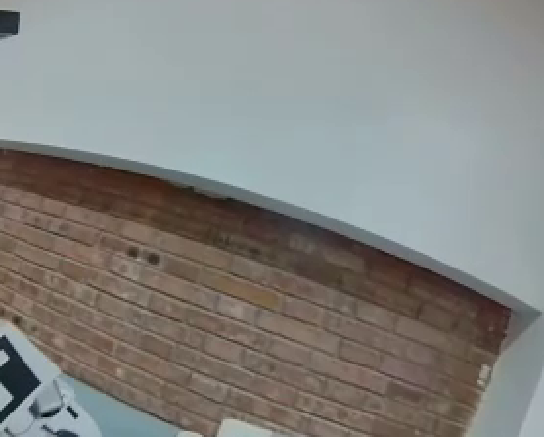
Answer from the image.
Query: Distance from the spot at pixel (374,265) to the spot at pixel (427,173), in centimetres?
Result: 27.3 centimetres
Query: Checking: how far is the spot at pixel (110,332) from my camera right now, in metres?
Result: 0.764 metres
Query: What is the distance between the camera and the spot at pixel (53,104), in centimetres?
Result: 87.5 centimetres
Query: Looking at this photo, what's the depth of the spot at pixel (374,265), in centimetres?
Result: 79.0 centimetres
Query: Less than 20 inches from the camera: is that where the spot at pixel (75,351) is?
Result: No
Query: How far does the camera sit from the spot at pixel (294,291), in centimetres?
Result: 77.9 centimetres
